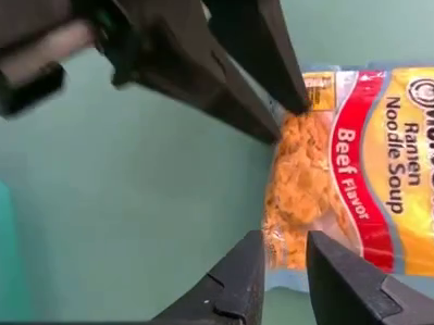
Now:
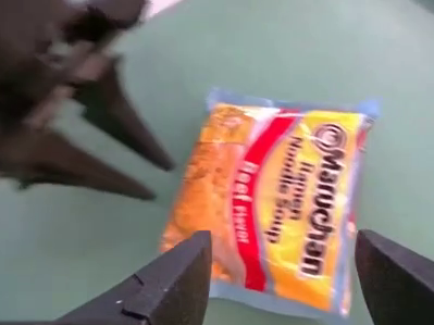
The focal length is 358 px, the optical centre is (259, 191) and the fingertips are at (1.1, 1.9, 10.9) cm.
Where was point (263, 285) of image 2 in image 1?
[392, 262]
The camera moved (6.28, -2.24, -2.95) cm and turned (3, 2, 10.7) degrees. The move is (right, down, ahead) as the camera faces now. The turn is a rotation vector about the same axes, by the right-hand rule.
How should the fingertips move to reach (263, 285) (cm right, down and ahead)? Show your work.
Same point in image 1: (392, 262)
Lens distortion: small
With the camera's turn undone = (392, 262) rotated by (-3, -2, -10.7) degrees = (392, 256)
Parallax in x = 392 - 263 = 129 px
Pixels from centre = 392 - 259 = 133 px
Depth = (focal length * move right - pixels from centre * move ahead) / parallax = (358 * 6.28 - 133 * (-2.95)) / 129 = (2248.24 - (-392.35)) / 129 = 2640.59 / 129 = 20.5 cm
Right of the camera = (x - centre x) * depth / focal length = (263 - 259) * 20.5 / 358 = 0.2 cm
Down from the camera = (y - centre y) * depth / focal length = (285 - 191) * 20.5 / 358 = 5.4 cm
Offset = (right, down, depth) - fingertips = (0.2, 5.4, 20.5) - (1.1, 1.9, 10.9) = (-0.9, 3.5, 9.6) cm
Would the fingertips close on that exact spot? no
